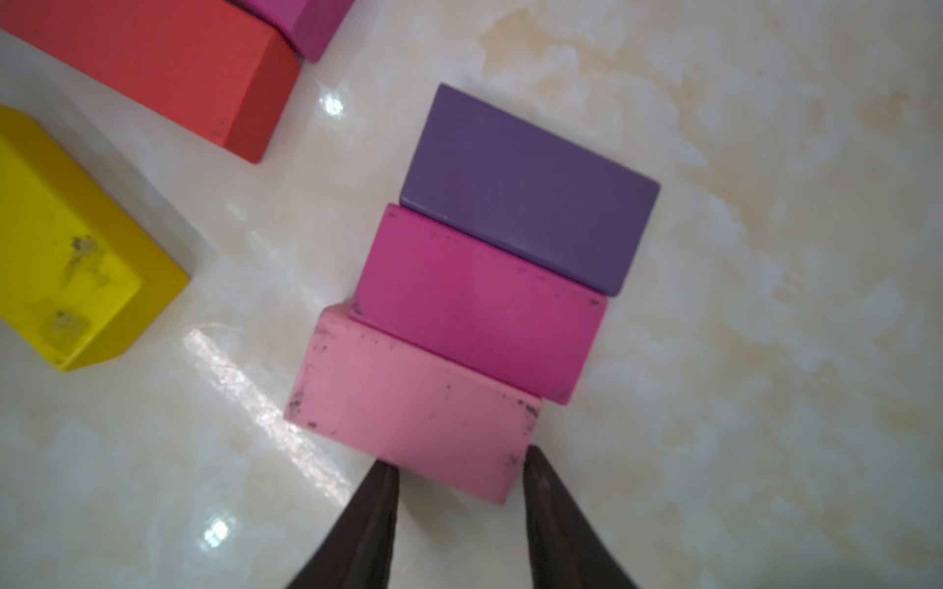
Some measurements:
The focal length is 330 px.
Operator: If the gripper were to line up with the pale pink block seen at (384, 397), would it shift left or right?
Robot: Left.
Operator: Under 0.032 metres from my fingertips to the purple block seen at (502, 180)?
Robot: No.
